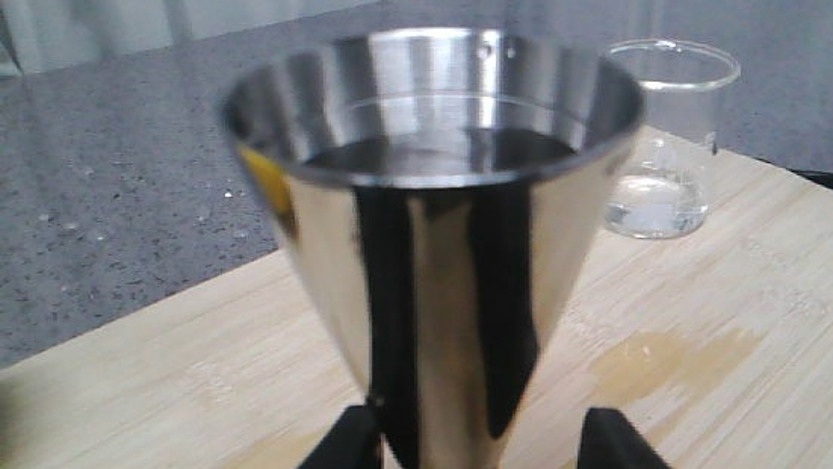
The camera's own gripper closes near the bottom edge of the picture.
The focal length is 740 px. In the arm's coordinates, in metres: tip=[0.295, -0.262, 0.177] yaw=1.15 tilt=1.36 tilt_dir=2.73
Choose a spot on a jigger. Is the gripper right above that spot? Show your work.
Jigger: pixel (439, 217)
Going straight down, the gripper lands at: (481, 458)
Offset right in the image ≈ -0.003 m
Offset up in the image ≈ -0.024 m (as if seen from straight overhead; perspective puts the point's pixel above the landing spot)
Image right, in the arm's axes = (cos(yaw), sin(yaw)) = (cos(1.15), sin(1.15)) = (0.408, 0.913)
Image up, in the arm's axes = (-sin(yaw), cos(yaw)) = (-0.913, 0.408)
Move = offset right * image right + offset up * image up = -0.003 * (0.408, 0.913) + (-0.024) * (-0.913, 0.408) = (0.021, -0.013) m
Goal = tip + move = (0.295, -0.262) + (0.021, -0.013) = (0.316, -0.275) m
Length of the move = sqrt(0.021^2 + (-0.013)^2) = 0.025 m
Lined up (within 0.02 m)? 0.025 >= 0.02, so no
